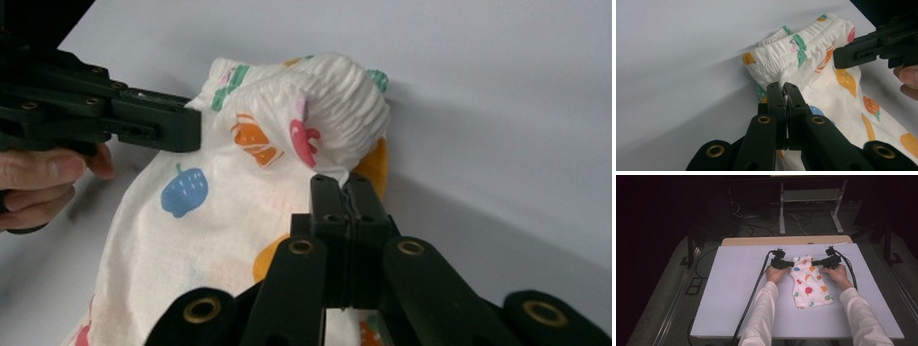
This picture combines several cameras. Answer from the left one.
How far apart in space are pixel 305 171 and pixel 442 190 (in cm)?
5.2

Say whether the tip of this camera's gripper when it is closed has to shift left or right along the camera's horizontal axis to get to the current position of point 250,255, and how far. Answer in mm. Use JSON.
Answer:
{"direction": "left", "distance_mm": 27}

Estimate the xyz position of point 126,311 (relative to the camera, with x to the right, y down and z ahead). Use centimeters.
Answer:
(-7.5, 5.8, 13.0)

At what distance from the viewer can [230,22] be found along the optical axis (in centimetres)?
24.6

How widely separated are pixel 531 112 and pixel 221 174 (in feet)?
0.404

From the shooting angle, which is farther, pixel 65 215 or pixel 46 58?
pixel 65 215

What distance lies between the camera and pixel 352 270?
0.075 m

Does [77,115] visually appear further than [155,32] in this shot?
No

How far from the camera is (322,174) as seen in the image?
0.098 meters

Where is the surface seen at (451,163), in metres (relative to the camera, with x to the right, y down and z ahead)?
(0.056, -0.004, 0.120)

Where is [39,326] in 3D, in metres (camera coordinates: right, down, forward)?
(-0.162, 0.094, 0.191)

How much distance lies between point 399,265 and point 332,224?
0.018 m

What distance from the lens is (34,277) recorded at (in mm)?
218

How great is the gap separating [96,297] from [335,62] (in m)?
0.141

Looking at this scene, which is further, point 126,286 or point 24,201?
point 24,201

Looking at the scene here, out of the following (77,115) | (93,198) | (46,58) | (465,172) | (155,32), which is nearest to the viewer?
(465,172)

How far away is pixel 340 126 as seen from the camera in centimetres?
9.6

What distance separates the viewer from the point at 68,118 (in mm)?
140

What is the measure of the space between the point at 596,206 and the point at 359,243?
0.258 feet

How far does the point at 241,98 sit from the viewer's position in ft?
0.402

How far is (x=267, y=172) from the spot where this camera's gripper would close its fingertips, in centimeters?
2.5

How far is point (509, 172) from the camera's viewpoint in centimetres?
10.9

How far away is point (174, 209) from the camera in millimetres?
142

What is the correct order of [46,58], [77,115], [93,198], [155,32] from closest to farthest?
[77,115] < [46,58] < [93,198] < [155,32]

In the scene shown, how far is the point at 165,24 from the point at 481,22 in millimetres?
281

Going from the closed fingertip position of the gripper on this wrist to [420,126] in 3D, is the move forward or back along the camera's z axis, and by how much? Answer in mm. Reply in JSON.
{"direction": "forward", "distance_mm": 20}

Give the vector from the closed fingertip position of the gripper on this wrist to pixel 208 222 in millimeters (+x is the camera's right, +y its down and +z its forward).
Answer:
(-48, 14, 14)
